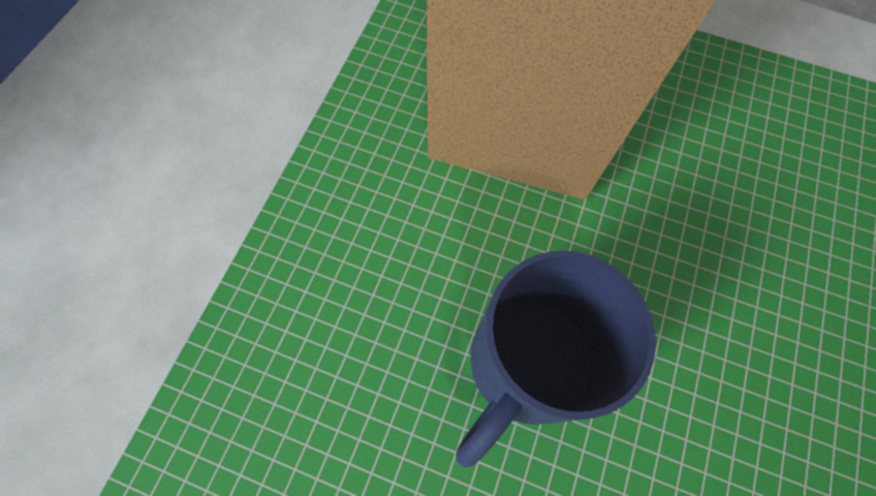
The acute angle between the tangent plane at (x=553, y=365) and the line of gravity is 90°.
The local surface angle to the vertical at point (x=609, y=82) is 0°.
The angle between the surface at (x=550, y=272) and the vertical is 0°.
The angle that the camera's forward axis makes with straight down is 21°.
